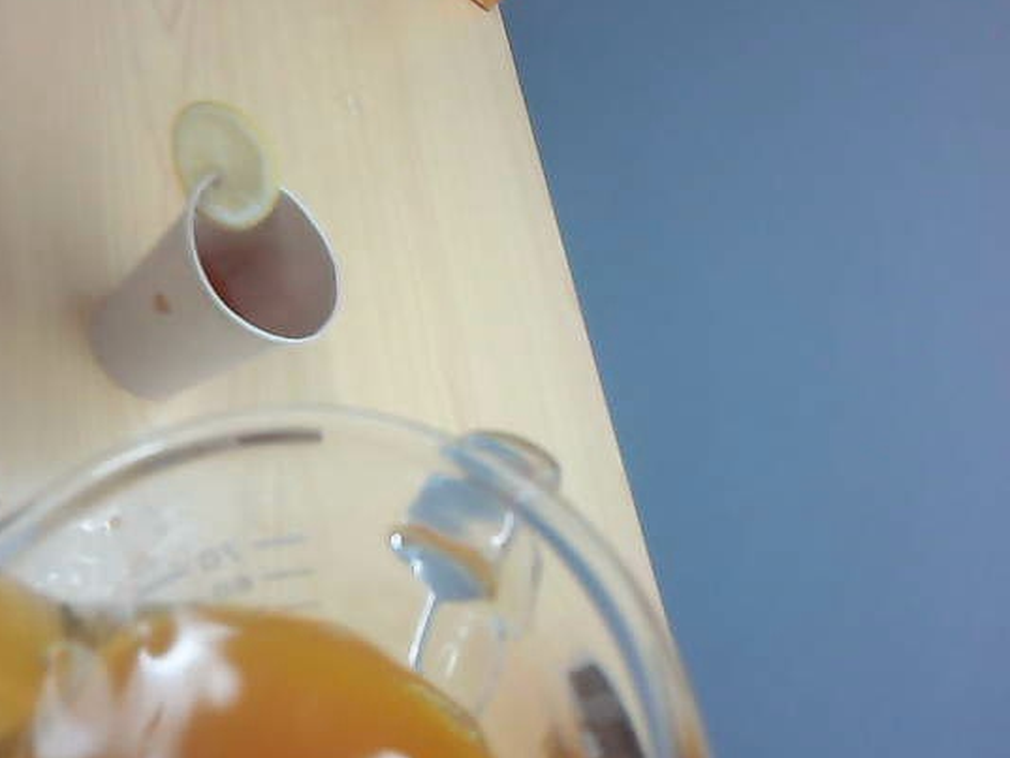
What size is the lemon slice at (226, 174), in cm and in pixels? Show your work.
Actual size ≈ 4.7 cm
Opposite edges: (210, 103), (238, 225)
Size in the image = √((238 - 210)² + (225 - 103)²) = 125 px
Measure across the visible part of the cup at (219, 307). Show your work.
Actual size ≈ 10.8 cm
Opposite edges: (147, 397), (302, 206)
Size in the image = √((302 - 147)² + (397 - 206)²) = 246 px
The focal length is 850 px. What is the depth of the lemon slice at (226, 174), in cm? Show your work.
Distance = focal length × actual size / size in the image = 850 × 4.7 / 125 = 32.0 cm
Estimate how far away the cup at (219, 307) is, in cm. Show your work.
Distance = focal length × actual size / size in the image = 850 × 10.8 / 246 = 37.3 cm
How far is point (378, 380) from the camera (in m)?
0.503
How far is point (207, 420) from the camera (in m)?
0.401
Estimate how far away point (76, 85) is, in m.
0.425
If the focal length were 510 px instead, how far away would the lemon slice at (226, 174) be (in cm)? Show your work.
Distance = focal length × actual size / size in the image = 510 × 4.7 / 125 = 19.2 cm
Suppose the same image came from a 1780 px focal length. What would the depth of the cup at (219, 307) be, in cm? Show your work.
Distance = focal length × actual size / size in the image = 1780 × 10.8 / 246 = 78.1 cm
